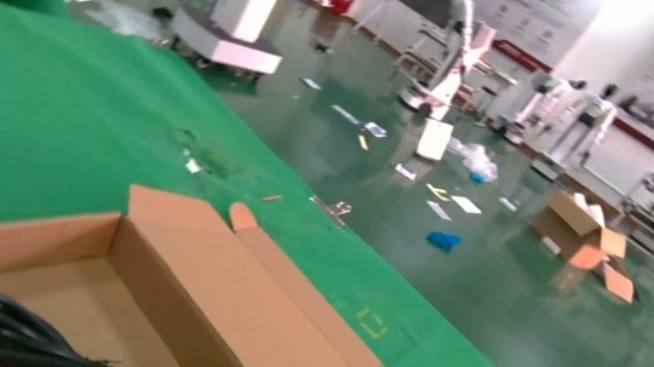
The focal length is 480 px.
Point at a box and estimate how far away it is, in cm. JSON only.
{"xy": [583, 242], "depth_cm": 374.4}
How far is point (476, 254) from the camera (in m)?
3.174
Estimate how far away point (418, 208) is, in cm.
330.3
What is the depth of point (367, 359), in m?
0.536
